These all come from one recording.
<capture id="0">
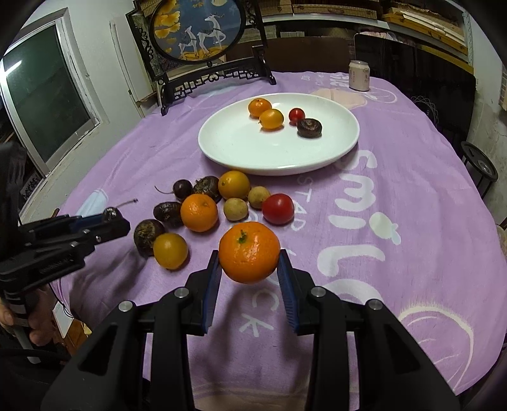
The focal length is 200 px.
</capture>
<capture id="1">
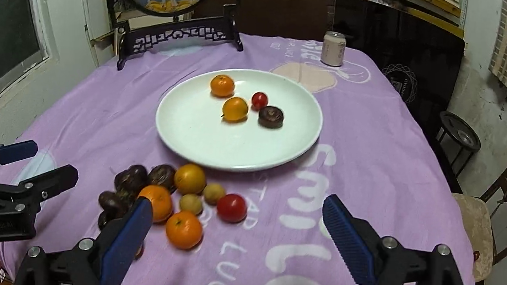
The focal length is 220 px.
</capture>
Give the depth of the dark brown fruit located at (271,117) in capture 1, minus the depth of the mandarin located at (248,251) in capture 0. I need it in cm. 22.3
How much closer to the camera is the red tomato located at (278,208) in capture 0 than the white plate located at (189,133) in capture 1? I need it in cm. 14.2
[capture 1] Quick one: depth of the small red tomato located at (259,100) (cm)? 35.6
